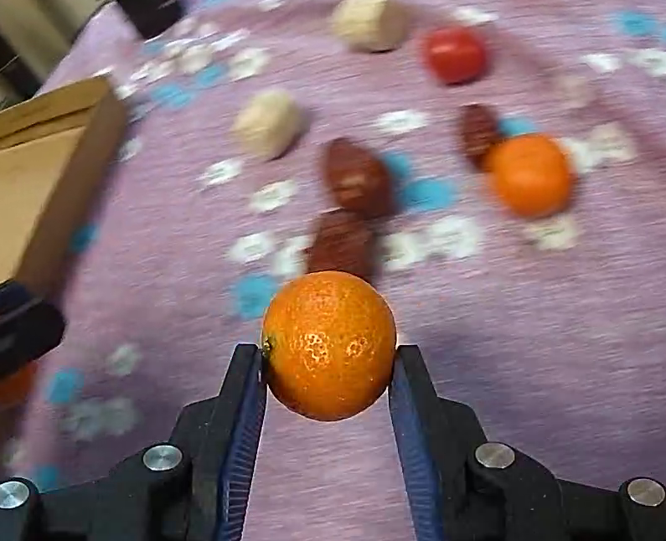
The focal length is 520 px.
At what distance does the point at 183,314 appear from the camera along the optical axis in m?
0.231

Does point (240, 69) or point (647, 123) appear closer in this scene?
point (647, 123)

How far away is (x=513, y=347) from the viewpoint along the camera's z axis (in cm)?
16.9

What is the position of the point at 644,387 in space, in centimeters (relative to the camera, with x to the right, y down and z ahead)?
(10.0, 4.0, 14.2)

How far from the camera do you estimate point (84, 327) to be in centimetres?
25.3

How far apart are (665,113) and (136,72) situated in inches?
15.14

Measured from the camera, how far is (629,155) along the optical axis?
183 mm

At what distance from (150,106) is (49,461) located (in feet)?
0.835

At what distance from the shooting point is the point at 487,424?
0.158 meters

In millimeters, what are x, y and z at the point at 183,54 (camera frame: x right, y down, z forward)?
(-115, -165, 359)

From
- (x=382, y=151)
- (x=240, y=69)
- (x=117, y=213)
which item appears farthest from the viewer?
(x=240, y=69)

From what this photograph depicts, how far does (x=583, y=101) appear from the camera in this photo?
19.5 centimetres

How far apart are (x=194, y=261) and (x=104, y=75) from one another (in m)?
0.181

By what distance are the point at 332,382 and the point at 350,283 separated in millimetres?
24

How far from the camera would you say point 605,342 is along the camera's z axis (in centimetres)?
15.5

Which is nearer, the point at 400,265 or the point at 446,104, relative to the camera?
the point at 400,265

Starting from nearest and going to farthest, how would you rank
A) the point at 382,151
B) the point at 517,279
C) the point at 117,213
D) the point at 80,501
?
1. the point at 80,501
2. the point at 517,279
3. the point at 382,151
4. the point at 117,213

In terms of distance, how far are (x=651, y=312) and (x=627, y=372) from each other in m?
0.023

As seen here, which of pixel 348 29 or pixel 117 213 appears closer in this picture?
pixel 348 29

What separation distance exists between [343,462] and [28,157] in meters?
0.370

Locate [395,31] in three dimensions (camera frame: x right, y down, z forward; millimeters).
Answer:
(36, -135, 269)

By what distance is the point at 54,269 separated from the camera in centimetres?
27.9

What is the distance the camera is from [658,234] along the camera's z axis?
0.163 m
